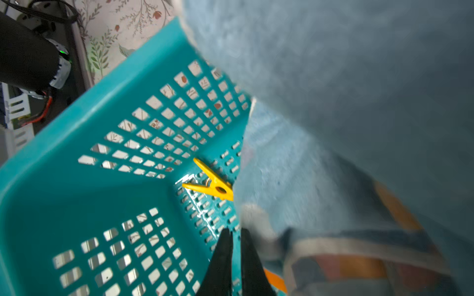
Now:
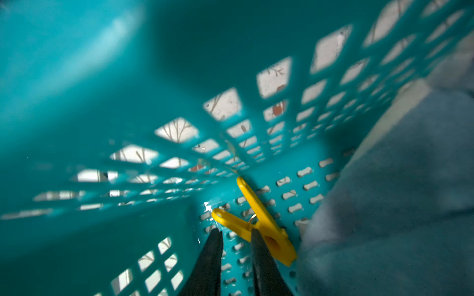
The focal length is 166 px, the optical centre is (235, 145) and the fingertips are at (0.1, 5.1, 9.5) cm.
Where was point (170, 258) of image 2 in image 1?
[159, 219]
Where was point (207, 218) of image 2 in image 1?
[181, 193]
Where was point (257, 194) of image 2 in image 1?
[209, 169]
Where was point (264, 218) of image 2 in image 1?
[215, 181]
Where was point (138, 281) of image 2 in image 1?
[137, 227]
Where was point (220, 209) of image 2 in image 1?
[189, 185]
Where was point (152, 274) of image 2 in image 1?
[147, 225]
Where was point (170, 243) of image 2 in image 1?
[157, 211]
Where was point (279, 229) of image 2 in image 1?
[225, 182]
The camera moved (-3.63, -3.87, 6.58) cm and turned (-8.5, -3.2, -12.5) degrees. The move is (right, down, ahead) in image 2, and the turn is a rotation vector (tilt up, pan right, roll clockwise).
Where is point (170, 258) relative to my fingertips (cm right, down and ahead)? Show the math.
Match in image 1: (159, 219)
Lens distortion: small
Corrected for the turn = (159, 219) rotated by (8.5, 3.2, 12.5) degrees = (162, 174)
Parallax in y = 174 - 258 = -84 px
Pixels from centre = 174 - 145 = 29 px
Depth = (focal length * move down - pixels from centre * move ahead) / parallax = (166 * (-3.87) - 29 * 6.58) / (-84) = (-642.42 - 190.82) / (-84) = -833.24 / (-84) = 9.9 cm
Right of the camera ≈ -3.8 cm
Down from the camera ≈ 6.3 cm
Offset = (right, down, depth) - fingertips = (-3.8, 6.3, 9.9) - (0.1, 5.1, 9.5) = (-3.9, 1.2, 0.4) cm
Would the fingertips close on that exact spot? maybe
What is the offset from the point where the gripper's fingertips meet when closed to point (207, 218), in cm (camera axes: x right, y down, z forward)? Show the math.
Match in image 1: (181, 193)
Lens distortion: small
Corrected for the turn = (181, 193) rotated by (8.5, 3.2, 12.5) degrees = (186, 156)
Parallax in y = 156 - 218 = -62 px
Pixels from centre = 156 - 145 = 11 px
Depth = (focal length * move down - pixels from centre * move ahead) / parallax = (166 * (-3.87) - 11 * 6.58) / (-62) = (-642.42 - 72.38) / (-62) = -714.8 / (-62) = 11.5 cm
Right of the camera ≈ -1.9 cm
Down from the camera ≈ 4.8 cm
Offset = (right, down, depth) - fingertips = (-1.9, 4.8, 11.5) - (0.1, 5.1, 9.5) = (-2.0, -0.3, 2.0) cm
Would the fingertips close on that exact spot? no
